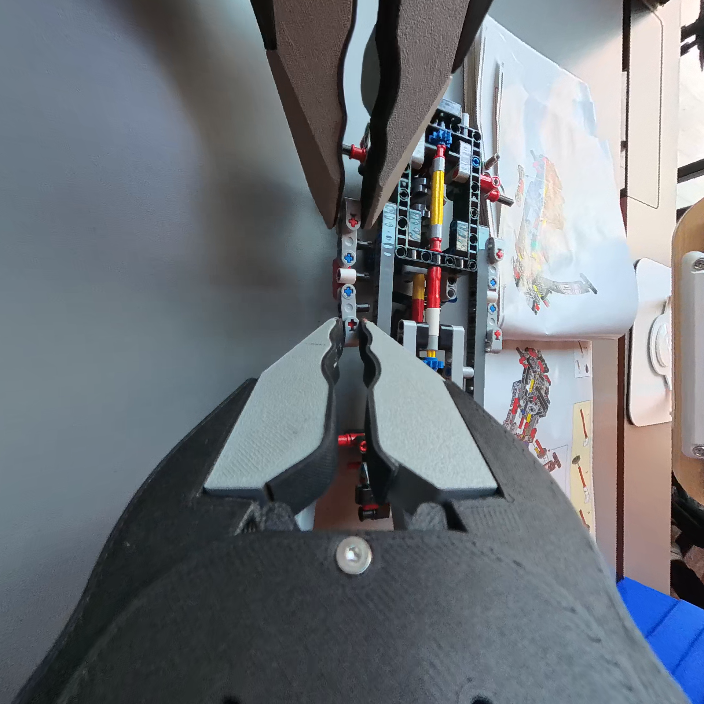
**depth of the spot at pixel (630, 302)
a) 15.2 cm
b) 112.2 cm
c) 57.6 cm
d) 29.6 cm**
d) 29.6 cm

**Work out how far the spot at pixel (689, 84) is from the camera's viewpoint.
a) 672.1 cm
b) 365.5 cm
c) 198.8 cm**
c) 198.8 cm

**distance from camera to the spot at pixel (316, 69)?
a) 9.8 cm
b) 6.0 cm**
a) 9.8 cm

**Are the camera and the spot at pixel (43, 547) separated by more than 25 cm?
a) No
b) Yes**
a) No

